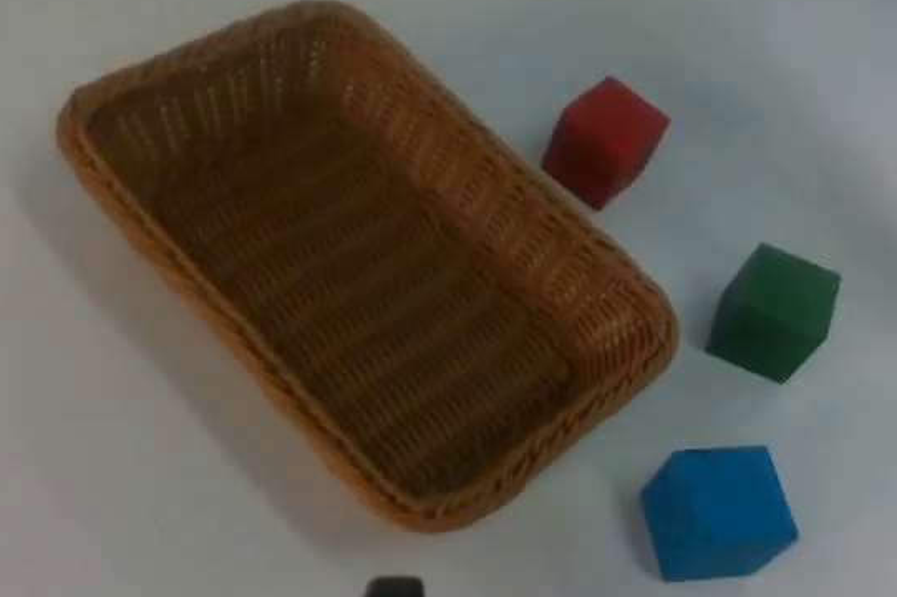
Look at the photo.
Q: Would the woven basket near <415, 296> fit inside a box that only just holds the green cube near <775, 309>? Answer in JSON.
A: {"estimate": "no"}
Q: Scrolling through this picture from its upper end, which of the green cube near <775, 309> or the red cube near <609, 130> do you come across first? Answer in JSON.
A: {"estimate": "the red cube"}
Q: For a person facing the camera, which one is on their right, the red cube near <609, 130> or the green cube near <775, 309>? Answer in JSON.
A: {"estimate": "the red cube"}
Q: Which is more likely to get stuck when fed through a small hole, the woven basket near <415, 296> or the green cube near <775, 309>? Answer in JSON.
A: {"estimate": "the woven basket"}
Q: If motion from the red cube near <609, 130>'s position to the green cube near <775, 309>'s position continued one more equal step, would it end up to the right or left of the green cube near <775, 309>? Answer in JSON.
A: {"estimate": "right"}
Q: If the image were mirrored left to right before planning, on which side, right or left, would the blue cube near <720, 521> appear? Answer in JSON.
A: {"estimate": "left"}
